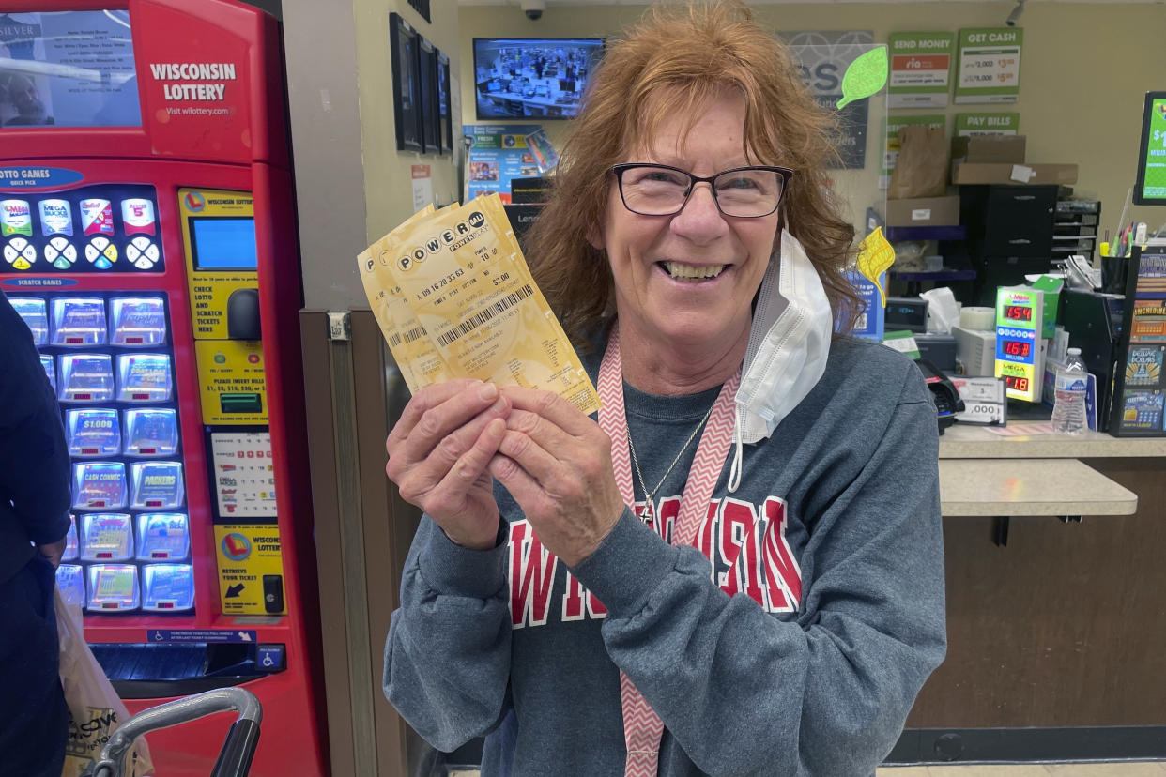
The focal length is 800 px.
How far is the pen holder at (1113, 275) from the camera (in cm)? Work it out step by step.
Opposite edges: (1115, 256), (1115, 294)
Physical size ≈ 12.4 cm
Size in pixels = 294 − 256 = 38 px
Depth = focal length × physical size ÷ size in pixels = 800 × 12.4 ÷ 38 = 261.1 cm
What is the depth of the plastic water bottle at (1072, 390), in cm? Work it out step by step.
Opposite edges: (1070, 347), (1069, 434)
Physical size ≈ 27.9 cm
Size in pixels = √((1070 − 1069)² + (434 − 347)²) = 87 px
Depth = focal length × physical size ÷ size in pixels = 800 × 27.9 ÷ 87 = 256.6 cm
